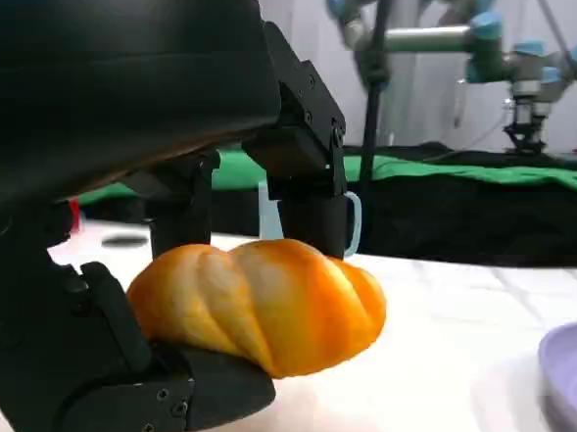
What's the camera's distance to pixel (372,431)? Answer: 18 cm
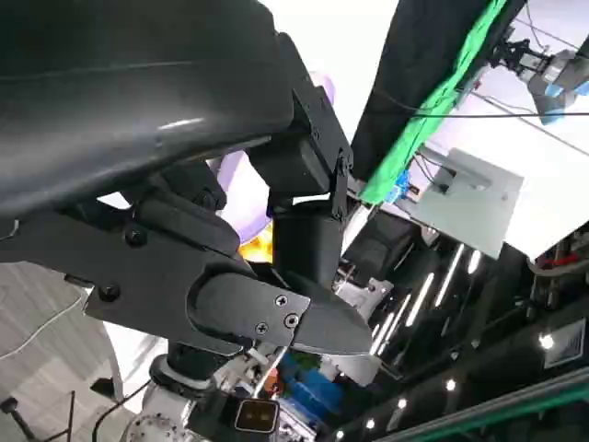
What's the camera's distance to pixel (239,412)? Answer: 44 cm
